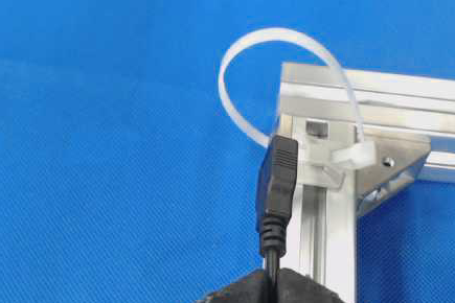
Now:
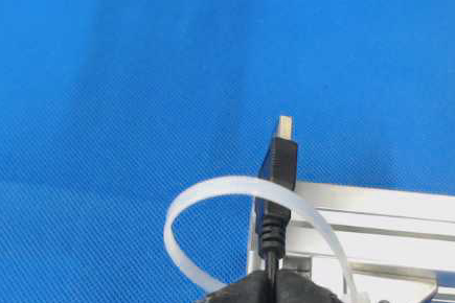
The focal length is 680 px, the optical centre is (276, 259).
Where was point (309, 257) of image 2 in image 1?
[326, 123]
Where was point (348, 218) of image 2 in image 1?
[359, 94]
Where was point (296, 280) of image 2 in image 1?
on the gripper
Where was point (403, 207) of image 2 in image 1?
[404, 86]
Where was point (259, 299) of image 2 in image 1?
on the gripper
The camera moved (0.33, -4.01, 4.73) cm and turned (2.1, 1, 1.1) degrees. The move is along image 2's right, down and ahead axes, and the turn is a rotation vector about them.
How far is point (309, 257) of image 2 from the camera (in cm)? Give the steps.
Same point in image 1: (326, 123)
Lens distortion: small
Corrected for the turn = (326, 123) rotated by (-2.1, -1, -1.1) degrees = (311, 148)
Disparity in y = 148 - 257 = -109 px
Pixels from centre = 148 - 259 = -111 px
Depth = (focal length · move down - pixels from centre · move ahead) / disparity = (680 · (-4.01) - (-111) · 4.73) / (-109) = (-2726.8 - (-525.03)) / (-109) = -2201.77 / (-109) = 20.2 cm
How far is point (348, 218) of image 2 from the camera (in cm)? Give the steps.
Same point in image 1: (359, 94)
Lens distortion: small
Corrected for the turn = (359, 94) rotated by (-2.1, -1, -1.1) degrees = (343, 119)
Disparity in y = 119 - 218 = -99 px
Pixels from centre = 119 - 259 = -140 px
Depth = (focal length · move down - pixels from centre · move ahead) / disparity = (680 · (-4.01) - (-140) · 4.73) / (-99) = (-2726.8 - (-662.2)) / (-99) = -2064.6 / (-99) = 20.9 cm
